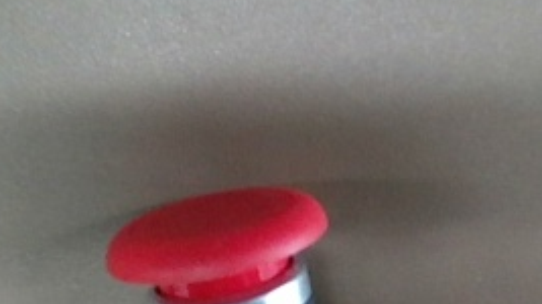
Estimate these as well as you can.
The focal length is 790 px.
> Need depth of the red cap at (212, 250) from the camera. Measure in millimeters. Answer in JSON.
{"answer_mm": 131}
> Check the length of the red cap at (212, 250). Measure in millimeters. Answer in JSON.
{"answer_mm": 37}
